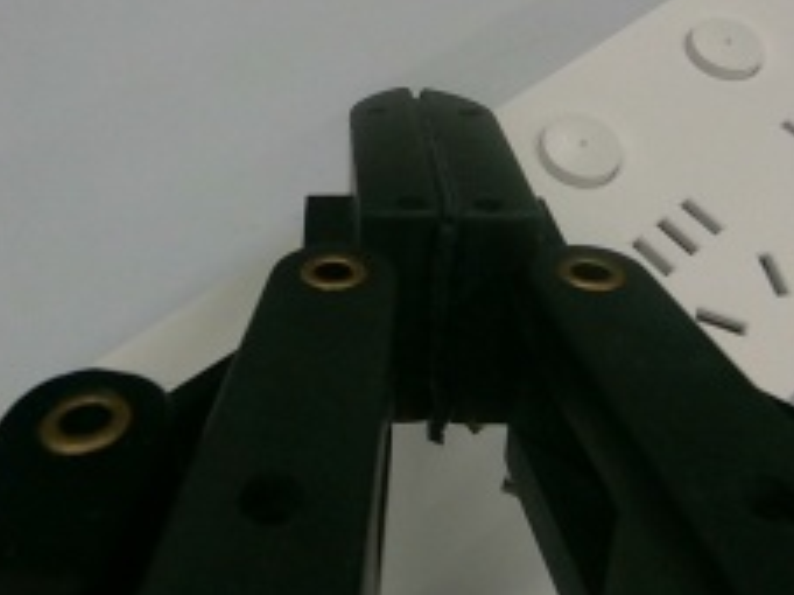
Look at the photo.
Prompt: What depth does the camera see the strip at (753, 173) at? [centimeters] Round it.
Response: 14 cm

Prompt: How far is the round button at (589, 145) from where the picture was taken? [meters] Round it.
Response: 0.14 m

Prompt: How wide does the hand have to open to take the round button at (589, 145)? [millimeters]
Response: 15 mm

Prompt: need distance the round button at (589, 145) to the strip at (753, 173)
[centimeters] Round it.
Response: 3 cm

